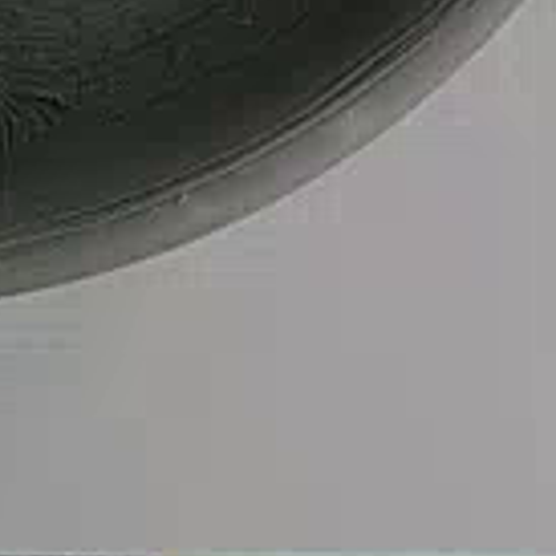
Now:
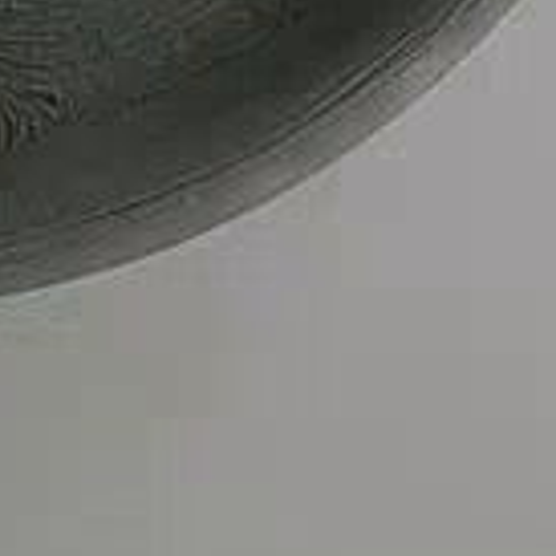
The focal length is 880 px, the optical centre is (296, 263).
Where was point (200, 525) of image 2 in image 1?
[71, 445]
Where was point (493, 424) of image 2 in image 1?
[274, 412]
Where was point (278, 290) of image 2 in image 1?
[148, 303]
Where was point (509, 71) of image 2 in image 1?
[323, 190]
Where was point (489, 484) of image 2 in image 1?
[265, 451]
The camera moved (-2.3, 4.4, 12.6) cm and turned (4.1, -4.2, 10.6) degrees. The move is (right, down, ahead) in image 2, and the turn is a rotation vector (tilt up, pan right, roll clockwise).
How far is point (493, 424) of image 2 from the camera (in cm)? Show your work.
Match in image 1: (274, 412)
Lens distortion: small
With the camera's turn undone = (274, 412) rotated by (-4.1, 4.2, -10.6) degrees = (373, 473)
Shift in x = 373 − 493 = -120 px
Pixels from centre = 373 − 296 = 77 px
Depth = (focal length × move right − pixels from centre × move ahead) / shift = (880 × (-2.3) − 77 × 12.6) / (-120) = (-2024 − 970.2) / (-120) = -2994.2 / (-120) = 25.0 cm
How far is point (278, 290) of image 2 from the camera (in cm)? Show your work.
Match in image 1: (148, 303)
Lens distortion: small
With the camera's turn undone = (148, 303) rotated by (-4.1, 4.2, -10.6) degrees = (228, 386)
Shift in y = 386 − 290 = 96 px
Pixels from centre = 386 − 263 = 123 px
Depth = (focal length × move down − pixels from centre × move ahead) / shift = (880 × 4.4 − 123 × 12.6) / 96 = (3872 − 1549.8) / 96 = 2322.2 / 96 = 24.2 cm
